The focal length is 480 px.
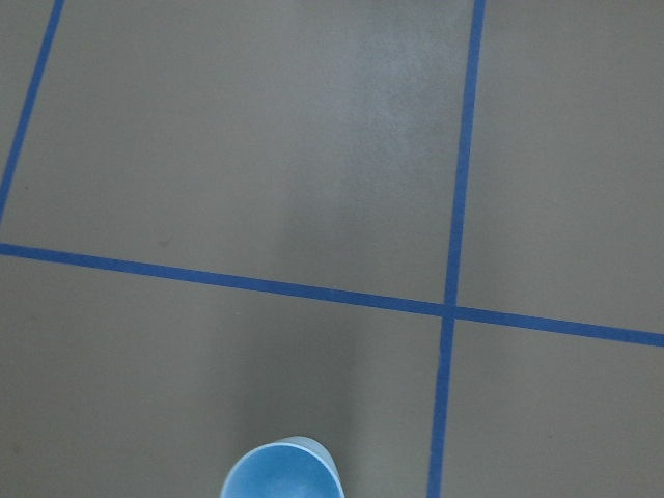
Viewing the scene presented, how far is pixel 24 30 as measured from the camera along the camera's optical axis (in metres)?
0.483

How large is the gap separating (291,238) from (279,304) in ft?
0.191

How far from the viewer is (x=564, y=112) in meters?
0.422

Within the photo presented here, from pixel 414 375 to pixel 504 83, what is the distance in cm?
27.0

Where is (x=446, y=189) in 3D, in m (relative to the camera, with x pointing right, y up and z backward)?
(0.099, 0.050, -0.416)

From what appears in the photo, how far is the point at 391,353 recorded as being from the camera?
392 millimetres

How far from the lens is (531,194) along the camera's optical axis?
1.345ft

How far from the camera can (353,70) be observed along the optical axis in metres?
0.446

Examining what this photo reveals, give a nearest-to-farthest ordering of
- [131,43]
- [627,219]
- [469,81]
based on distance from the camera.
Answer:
[627,219] → [469,81] → [131,43]

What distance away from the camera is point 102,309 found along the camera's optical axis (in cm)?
41.7

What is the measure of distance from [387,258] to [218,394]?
180 millimetres

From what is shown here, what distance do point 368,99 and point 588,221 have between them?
218 mm

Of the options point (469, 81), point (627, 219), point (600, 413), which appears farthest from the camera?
point (469, 81)

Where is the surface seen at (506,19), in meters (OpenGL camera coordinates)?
(0.162, 0.212, -0.444)

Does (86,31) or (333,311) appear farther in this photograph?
(86,31)

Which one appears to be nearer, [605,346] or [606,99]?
[605,346]

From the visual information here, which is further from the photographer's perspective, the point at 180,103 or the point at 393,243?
the point at 180,103

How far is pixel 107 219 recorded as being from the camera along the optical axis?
1.422ft

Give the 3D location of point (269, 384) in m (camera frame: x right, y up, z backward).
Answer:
(-0.052, -0.113, -0.393)

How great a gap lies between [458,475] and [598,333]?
0.159 meters

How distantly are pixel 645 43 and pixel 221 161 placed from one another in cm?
39.9

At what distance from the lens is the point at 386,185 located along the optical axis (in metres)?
0.421

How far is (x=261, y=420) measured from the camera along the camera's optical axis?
388 mm
